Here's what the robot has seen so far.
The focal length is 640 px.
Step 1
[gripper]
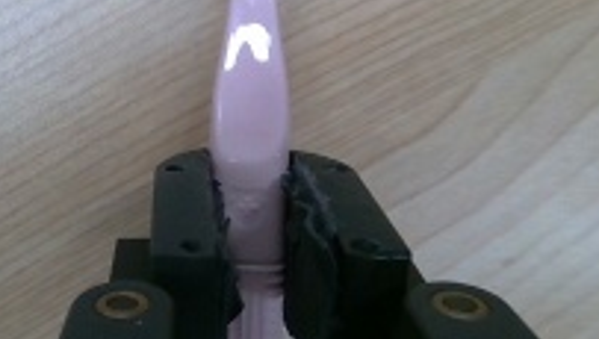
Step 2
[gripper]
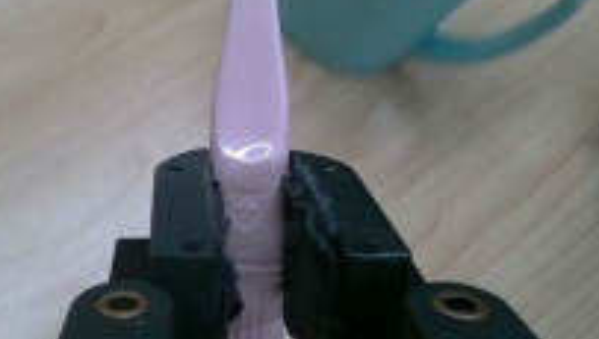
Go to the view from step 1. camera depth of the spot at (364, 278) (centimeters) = 8
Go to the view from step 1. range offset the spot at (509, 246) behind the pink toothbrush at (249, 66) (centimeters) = 4
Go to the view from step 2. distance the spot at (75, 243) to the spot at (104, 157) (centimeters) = 4
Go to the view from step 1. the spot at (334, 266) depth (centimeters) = 8
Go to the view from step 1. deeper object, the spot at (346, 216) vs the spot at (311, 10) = spot at (311, 10)
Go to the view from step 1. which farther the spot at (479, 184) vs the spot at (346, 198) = spot at (479, 184)
